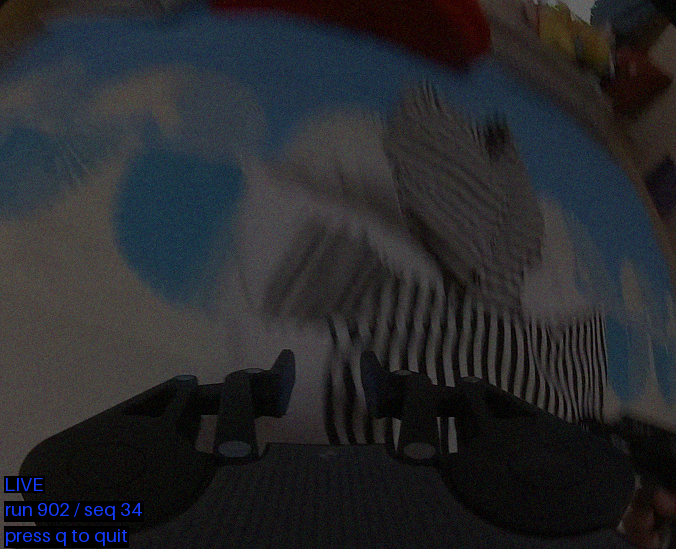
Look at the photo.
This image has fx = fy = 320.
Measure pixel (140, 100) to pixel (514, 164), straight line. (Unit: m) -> 0.480 metres.
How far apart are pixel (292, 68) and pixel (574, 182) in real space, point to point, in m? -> 0.531 metres.
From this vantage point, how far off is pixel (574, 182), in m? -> 0.444 metres.
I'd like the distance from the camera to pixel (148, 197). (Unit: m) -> 0.243 metres.
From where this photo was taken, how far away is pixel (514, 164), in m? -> 0.342 metres.
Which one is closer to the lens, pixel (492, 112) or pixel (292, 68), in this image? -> Pixel (292, 68).
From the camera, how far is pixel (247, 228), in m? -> 0.253 metres.
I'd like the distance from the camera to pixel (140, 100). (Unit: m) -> 0.286 metres.
